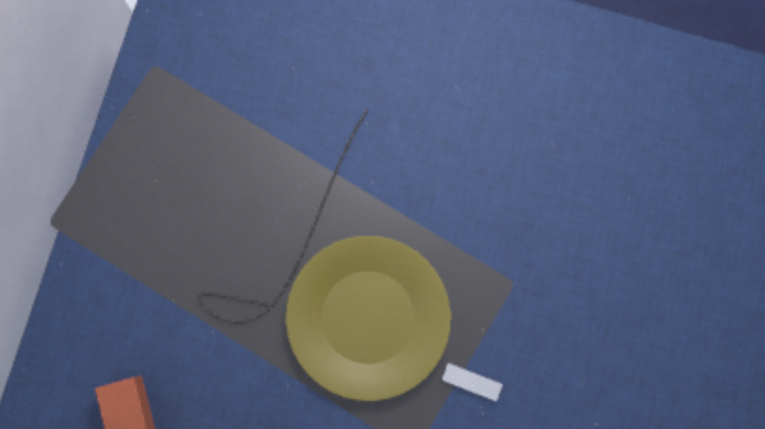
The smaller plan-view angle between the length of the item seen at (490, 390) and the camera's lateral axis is 21 deg.
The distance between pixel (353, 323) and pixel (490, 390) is 7 in.
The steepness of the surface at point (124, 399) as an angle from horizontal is 0 deg.
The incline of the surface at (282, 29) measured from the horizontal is 0 deg.
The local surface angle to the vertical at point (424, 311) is 70 deg.
